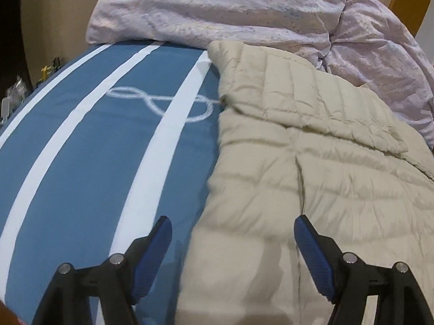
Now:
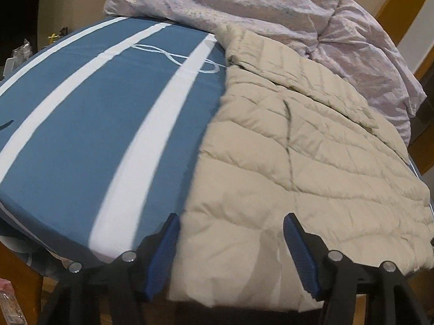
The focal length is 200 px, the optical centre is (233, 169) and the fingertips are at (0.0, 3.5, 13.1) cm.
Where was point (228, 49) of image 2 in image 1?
[221, 82]
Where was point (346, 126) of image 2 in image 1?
[374, 168]
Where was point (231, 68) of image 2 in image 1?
[224, 114]
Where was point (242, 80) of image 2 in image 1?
[239, 136]
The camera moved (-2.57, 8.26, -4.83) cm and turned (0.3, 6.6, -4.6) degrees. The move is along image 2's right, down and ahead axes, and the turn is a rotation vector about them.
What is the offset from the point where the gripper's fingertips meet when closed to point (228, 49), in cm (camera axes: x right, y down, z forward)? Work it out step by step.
Same point in image 1: (221, 82)
Lens distortion: too large to triangulate
Depth ≈ 26.9 cm
Right of the camera ≈ -0.7 cm
Down from the camera ≈ -18.6 cm
From the fingertips = (right, down, depth) - fingertips = (-0.7, -18.6, 26.9) - (0.0, 3.5, 13.1) = (-0.7, -22.1, 13.8) cm
Between the fingers? no
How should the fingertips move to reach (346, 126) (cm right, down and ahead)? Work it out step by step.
Same point in image 1: (374, 168)
Lens distortion: too large to triangulate
Depth ≈ 28.5 cm
Right of the camera ≈ 18.5 cm
Down from the camera ≈ -7.0 cm
From the fingertips = (right, down, depth) - fingertips = (18.5, -7.0, 28.5) - (0.0, 3.5, 13.1) = (18.5, -10.5, 15.4) cm
Between the fingers? no
